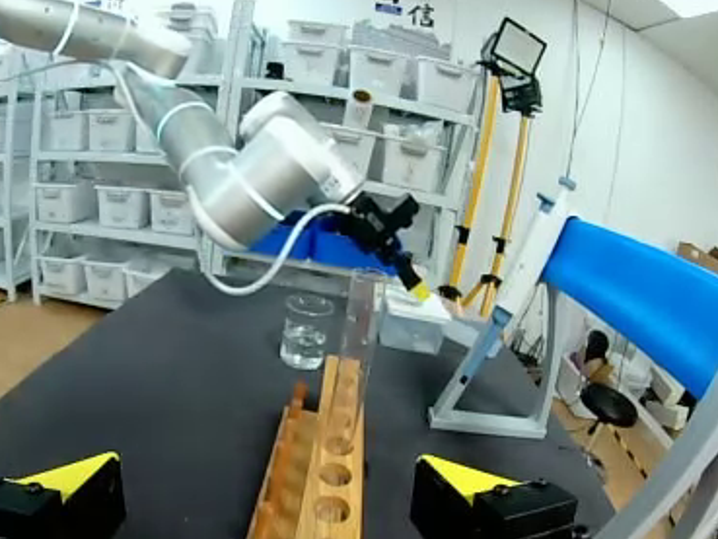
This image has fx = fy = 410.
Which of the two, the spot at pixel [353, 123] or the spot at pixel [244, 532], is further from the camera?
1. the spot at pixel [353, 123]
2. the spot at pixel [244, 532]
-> 1.
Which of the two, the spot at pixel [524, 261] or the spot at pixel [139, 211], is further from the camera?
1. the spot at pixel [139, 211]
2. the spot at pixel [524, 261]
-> 1.
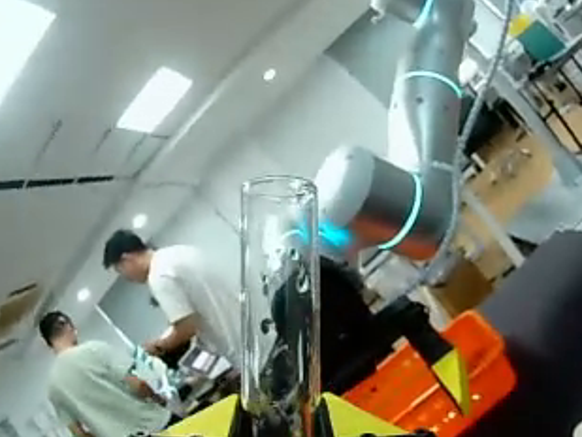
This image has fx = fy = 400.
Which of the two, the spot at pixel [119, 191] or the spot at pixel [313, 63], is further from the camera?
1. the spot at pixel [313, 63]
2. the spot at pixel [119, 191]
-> 1.
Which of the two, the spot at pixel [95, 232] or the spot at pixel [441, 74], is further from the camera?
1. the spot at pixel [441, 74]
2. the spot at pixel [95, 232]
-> 2.
